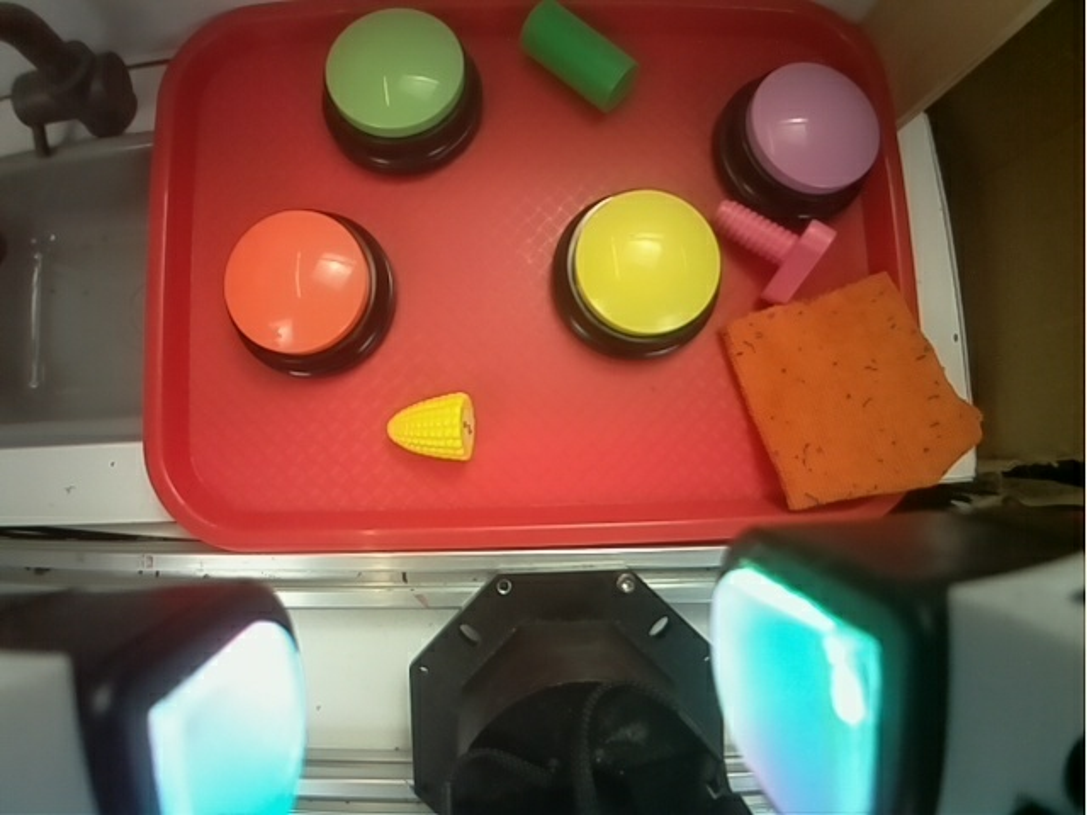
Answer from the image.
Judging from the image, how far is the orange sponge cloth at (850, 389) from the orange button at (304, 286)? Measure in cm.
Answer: About 29.1 cm.
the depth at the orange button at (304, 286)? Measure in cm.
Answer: About 26.6 cm.
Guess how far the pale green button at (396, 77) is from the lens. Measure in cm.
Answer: About 28.2 cm.
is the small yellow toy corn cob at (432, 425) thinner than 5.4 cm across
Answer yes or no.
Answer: Yes.
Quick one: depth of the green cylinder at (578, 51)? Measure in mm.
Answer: About 299 mm.
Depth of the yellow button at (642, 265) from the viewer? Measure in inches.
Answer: About 11.0 in.
